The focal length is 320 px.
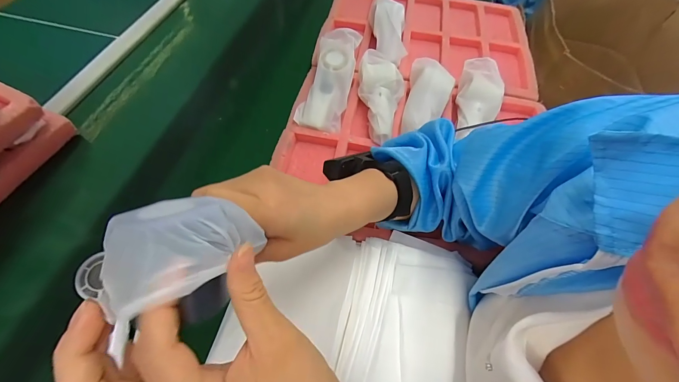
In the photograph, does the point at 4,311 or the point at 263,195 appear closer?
the point at 263,195

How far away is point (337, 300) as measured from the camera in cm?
35.9

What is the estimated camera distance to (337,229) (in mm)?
279

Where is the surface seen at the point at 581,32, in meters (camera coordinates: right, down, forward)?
(0.833, -0.545, 1.082)

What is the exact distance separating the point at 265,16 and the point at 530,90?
88.8 cm

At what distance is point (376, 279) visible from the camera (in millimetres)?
372

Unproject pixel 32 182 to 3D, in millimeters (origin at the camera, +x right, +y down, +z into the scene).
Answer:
(-471, -14, 484)

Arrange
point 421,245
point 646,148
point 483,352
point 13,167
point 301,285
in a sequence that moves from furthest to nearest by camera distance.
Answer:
1. point 13,167
2. point 421,245
3. point 301,285
4. point 483,352
5. point 646,148

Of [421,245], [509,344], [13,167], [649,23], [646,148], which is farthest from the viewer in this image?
[649,23]

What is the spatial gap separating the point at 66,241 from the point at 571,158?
0.717m

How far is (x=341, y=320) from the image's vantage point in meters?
0.342

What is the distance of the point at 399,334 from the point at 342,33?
469mm

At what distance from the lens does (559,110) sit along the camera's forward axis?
26.1cm

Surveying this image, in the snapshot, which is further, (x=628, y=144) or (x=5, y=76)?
(x=5, y=76)

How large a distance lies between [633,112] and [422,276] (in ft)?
0.801

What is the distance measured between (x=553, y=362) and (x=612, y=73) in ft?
4.443

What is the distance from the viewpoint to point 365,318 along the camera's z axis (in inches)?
13.61

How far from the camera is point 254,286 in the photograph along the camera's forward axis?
0.173 m

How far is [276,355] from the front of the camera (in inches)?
6.66

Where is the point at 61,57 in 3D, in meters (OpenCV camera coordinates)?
(-0.595, -0.286, 0.674)

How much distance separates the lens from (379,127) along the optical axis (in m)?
0.482

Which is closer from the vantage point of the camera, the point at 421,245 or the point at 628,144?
the point at 628,144

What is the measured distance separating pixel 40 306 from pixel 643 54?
68.75 inches
